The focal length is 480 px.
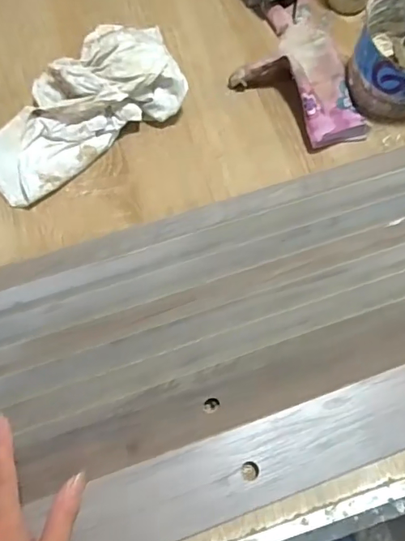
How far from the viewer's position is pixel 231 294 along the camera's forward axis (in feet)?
1.398

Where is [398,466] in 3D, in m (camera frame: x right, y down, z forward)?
(0.173, 0.173, 0.411)

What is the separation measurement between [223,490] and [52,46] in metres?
0.532

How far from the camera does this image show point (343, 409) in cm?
41.0

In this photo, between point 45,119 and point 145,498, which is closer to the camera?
point 145,498

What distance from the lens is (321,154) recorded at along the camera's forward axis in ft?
1.779

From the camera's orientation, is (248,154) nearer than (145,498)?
No

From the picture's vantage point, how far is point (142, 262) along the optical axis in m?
0.435

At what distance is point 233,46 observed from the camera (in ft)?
1.987

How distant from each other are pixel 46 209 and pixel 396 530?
3.679ft

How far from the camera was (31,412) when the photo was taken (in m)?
0.384

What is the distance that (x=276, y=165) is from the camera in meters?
0.539

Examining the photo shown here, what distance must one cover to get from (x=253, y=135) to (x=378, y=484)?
0.381 meters

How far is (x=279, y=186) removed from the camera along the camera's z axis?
0.507m

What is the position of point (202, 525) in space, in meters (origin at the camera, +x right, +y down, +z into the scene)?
(0.000, 0.210, 0.389)

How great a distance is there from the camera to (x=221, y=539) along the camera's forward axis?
39.0 cm

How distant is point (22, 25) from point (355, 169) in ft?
1.420

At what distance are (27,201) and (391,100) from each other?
0.403 meters

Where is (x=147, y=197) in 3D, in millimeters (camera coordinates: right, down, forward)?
(-58, -77, 520)

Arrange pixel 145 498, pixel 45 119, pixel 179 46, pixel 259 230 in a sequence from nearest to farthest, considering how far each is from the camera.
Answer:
pixel 145 498 < pixel 259 230 < pixel 45 119 < pixel 179 46

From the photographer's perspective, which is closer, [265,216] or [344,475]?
[344,475]

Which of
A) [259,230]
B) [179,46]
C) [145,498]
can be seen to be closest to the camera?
[145,498]

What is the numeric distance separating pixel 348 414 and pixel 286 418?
0.176 feet
